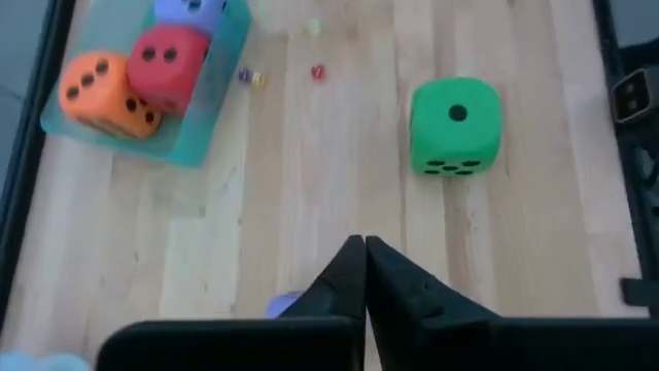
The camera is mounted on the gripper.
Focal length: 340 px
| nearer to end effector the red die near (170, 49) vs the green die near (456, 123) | the green die |
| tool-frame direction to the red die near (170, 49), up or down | up |
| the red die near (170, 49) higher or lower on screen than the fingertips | higher |
